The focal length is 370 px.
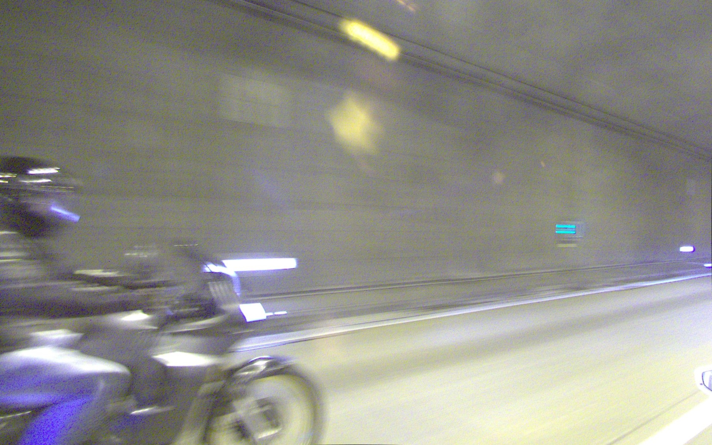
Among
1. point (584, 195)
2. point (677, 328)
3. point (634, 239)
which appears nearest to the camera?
point (677, 328)

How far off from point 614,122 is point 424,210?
30.7ft

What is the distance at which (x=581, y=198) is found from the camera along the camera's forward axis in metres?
11.8

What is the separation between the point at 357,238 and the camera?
7374mm

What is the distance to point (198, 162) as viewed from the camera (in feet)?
19.0

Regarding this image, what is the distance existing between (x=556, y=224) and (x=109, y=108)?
1143 cm

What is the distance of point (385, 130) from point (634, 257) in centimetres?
1260

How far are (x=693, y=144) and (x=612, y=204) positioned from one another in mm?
7134

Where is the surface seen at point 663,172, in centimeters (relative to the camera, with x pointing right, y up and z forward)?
(1280, 210, 1533)

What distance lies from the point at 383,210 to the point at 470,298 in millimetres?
2458

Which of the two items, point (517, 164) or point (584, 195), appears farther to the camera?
point (584, 195)

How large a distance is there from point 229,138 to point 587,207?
11.5 metres

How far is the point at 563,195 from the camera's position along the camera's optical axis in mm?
11391

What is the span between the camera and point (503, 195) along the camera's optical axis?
973 centimetres

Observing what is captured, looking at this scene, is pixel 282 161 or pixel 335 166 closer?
pixel 282 161

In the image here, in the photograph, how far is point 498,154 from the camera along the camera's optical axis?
31.5 feet

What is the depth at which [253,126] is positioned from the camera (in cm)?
620

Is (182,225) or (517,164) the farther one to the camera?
(517,164)

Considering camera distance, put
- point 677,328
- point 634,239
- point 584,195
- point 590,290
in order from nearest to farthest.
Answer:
point 677,328 → point 590,290 → point 584,195 → point 634,239

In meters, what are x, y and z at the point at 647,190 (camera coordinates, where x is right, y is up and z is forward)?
(11.61, 1.35, 14.66)

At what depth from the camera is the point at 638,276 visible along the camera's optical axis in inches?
444

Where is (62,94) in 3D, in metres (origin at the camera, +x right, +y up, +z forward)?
(-3.93, 1.67, 4.85)

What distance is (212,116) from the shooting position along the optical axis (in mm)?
5891
